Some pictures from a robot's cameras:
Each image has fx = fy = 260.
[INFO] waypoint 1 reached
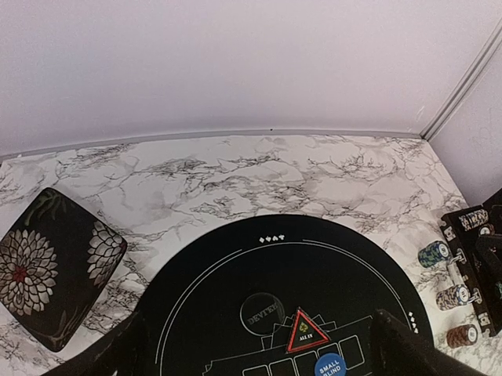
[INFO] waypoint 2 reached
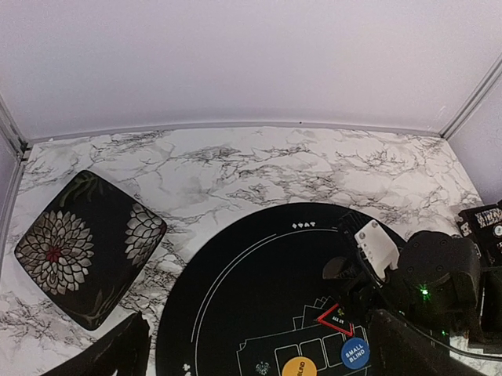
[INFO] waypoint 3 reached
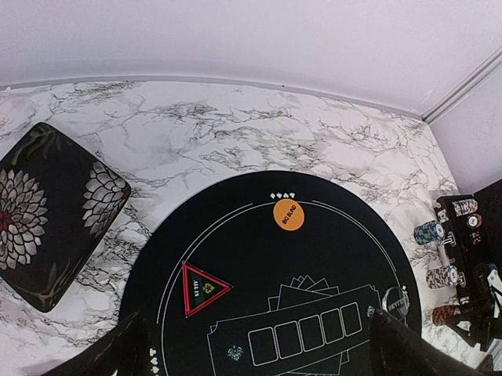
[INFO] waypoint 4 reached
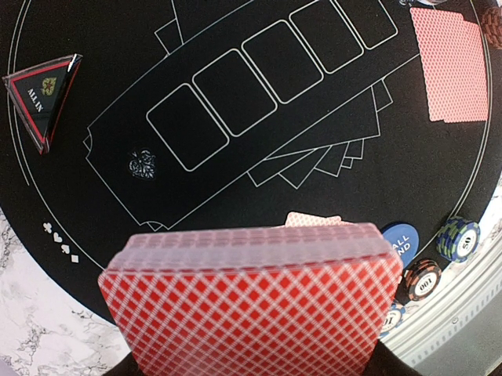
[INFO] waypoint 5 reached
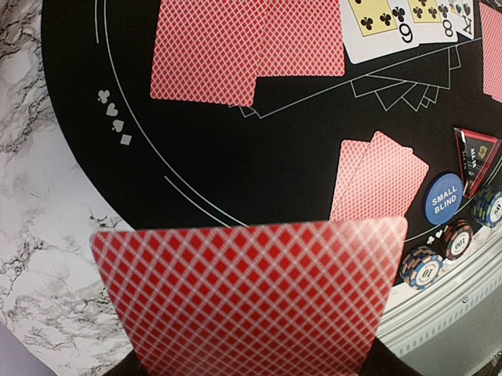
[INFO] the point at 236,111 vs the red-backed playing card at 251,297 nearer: the red-backed playing card at 251,297
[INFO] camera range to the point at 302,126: 0.162 m
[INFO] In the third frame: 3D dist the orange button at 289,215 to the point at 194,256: 0.149 m
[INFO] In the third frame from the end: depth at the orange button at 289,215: 0.380 m
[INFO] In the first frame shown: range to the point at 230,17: 0.346 m
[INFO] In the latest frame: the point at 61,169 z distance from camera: 0.155 m
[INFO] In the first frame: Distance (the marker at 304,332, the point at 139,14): 0.512 m
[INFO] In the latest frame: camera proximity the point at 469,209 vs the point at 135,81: the point at 135,81
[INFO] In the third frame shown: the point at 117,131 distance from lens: 0.348 m
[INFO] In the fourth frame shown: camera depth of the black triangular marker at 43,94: 0.127 m
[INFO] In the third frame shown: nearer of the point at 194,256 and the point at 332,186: the point at 194,256
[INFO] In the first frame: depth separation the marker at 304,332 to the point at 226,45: 0.062 m
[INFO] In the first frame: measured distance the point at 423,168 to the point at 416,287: 0.354 m
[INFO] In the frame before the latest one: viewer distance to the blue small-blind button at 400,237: 0.188 m
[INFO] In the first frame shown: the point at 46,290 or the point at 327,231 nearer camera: the point at 46,290
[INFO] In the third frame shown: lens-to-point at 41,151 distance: 0.282 m
